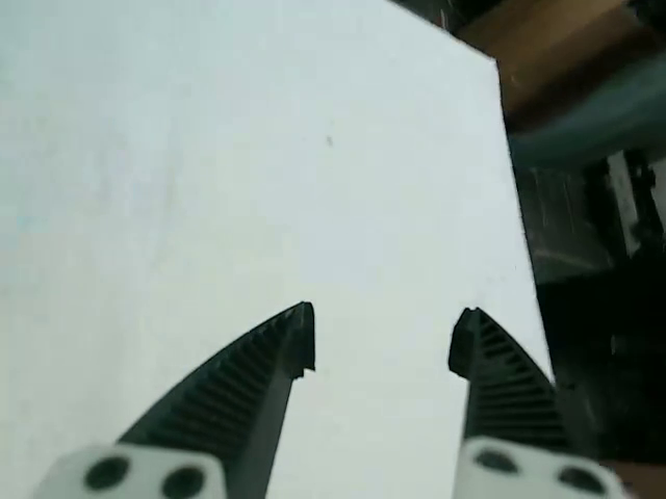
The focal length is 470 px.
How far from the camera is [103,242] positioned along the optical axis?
0.27 m

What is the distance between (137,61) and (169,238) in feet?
0.39

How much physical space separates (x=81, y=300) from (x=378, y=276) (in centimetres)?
21.2

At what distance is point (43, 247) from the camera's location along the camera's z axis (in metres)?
0.25

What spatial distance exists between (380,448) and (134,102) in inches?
11.24

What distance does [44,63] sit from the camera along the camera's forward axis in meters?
0.27

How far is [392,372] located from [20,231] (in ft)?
0.85

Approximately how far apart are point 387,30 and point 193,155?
0.858ft

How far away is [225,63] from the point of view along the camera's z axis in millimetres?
346

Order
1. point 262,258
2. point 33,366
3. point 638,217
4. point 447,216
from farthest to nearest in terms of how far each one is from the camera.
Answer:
point 638,217
point 447,216
point 262,258
point 33,366

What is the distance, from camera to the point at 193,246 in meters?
0.30

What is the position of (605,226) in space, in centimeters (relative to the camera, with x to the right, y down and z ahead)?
(148.9, -8.6, 254.2)

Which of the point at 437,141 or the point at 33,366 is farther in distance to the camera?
the point at 437,141

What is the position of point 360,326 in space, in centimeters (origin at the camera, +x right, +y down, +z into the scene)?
(2.5, 6.4, 35.3)

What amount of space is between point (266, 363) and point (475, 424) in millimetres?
47

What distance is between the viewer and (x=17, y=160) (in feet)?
0.83

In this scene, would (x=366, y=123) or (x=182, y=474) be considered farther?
(x=366, y=123)

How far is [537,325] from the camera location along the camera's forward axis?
48.0 cm

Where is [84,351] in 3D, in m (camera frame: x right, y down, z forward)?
(-0.126, 0.057, 0.247)

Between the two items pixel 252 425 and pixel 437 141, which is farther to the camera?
pixel 437 141

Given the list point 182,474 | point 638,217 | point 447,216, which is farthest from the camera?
point 638,217

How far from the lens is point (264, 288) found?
0.32 metres

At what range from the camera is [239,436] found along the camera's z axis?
0.09 meters
